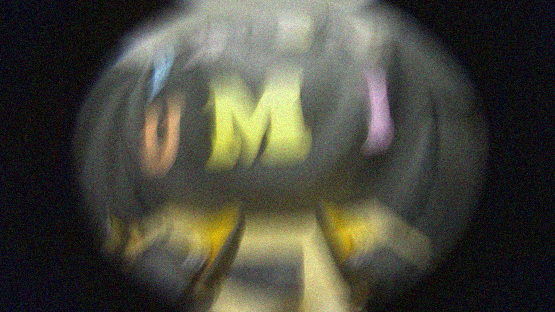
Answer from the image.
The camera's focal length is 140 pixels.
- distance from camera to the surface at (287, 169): 0.469 metres
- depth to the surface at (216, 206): 0.524 metres
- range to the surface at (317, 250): 0.420 metres
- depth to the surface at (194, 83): 0.455 metres
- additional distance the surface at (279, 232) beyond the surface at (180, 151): 0.078 metres
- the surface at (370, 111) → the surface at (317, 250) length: 0.642 metres
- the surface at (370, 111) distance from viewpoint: 0.406 metres
